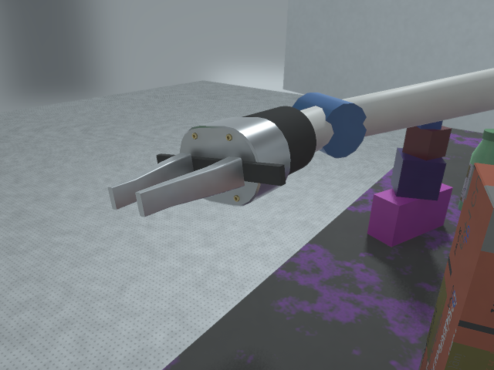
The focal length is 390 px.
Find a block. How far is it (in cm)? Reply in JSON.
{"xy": [406, 216], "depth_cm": 54.2}
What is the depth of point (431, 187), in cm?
53.7
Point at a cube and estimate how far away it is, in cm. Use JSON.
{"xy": [417, 176], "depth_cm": 53.5}
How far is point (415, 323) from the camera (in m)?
0.412
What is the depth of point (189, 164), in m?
0.292
